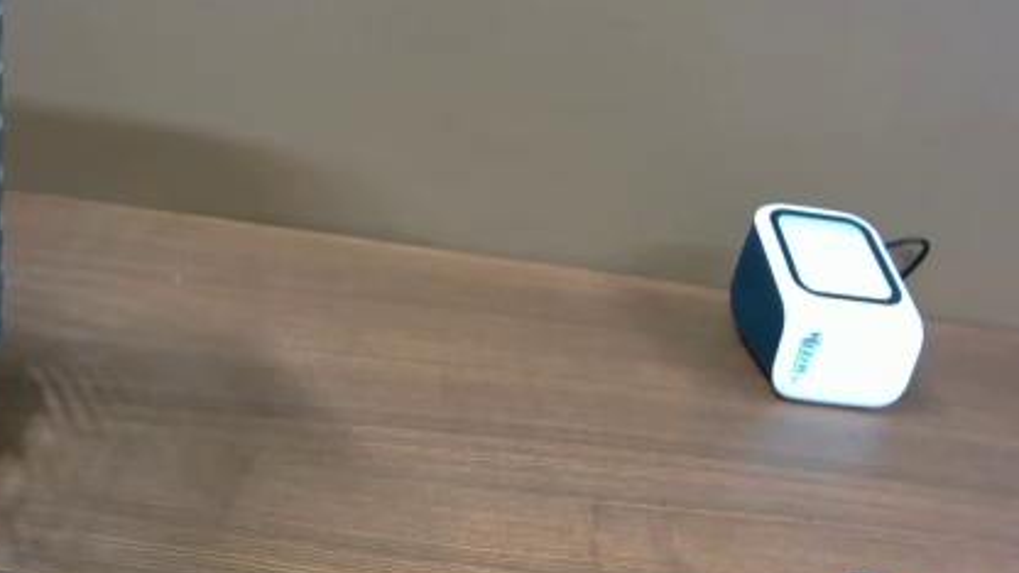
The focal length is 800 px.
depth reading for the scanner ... 19 inches.
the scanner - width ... 5 inches.
